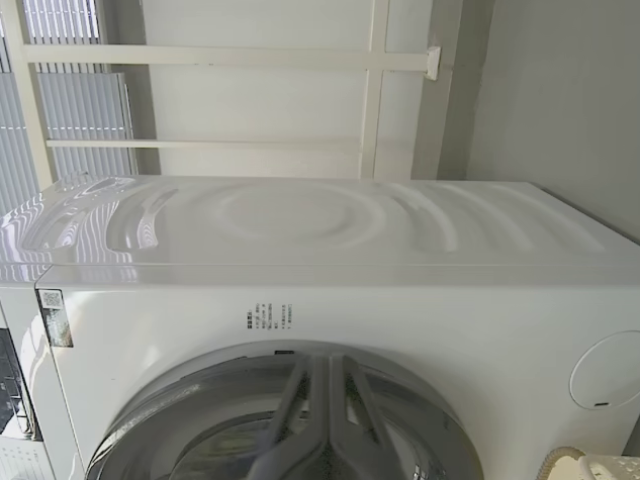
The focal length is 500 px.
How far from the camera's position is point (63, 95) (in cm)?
109.1

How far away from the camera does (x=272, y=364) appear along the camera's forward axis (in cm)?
45.3

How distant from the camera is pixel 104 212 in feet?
1.976

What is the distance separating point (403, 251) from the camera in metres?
0.531

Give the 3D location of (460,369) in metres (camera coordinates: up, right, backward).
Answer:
(-0.133, 0.145, -0.506)

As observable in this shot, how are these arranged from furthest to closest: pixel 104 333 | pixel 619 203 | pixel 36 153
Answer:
1. pixel 36 153
2. pixel 619 203
3. pixel 104 333

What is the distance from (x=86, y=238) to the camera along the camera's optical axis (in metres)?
0.535

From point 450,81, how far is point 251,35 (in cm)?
42.0

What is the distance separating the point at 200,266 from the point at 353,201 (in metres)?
0.253

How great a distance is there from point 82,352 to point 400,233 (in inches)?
14.07

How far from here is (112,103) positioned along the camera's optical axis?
1.100 meters

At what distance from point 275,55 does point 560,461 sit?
0.873 metres

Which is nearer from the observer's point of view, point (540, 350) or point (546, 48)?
point (540, 350)

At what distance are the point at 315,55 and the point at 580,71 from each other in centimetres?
50.9

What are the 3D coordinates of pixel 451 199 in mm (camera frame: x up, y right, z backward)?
(54, 178, -686)

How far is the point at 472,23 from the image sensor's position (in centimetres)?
98.3

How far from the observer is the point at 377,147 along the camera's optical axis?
3.755ft

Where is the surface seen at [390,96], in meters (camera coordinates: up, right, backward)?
(0.311, 0.153, -1.119)

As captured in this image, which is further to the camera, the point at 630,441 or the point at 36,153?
the point at 36,153

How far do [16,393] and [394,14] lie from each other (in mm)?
998

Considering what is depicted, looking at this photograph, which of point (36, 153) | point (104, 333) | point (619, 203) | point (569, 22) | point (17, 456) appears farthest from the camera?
point (36, 153)

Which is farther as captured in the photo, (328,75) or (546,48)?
(328,75)

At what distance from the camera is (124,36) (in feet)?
3.501
